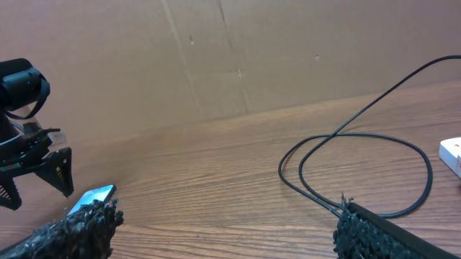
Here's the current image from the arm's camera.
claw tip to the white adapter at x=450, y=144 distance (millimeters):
351
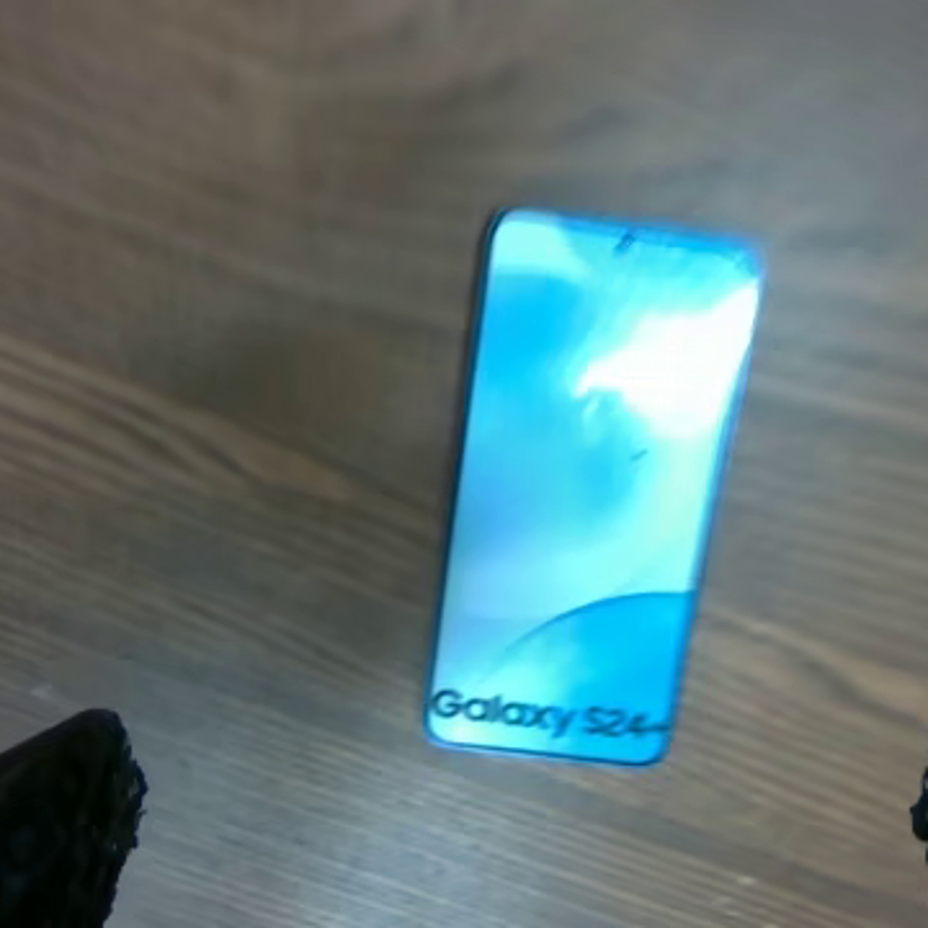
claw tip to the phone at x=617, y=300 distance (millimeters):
158
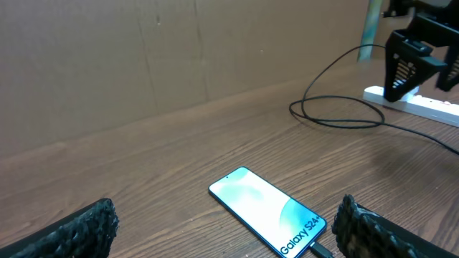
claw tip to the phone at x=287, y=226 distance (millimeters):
214
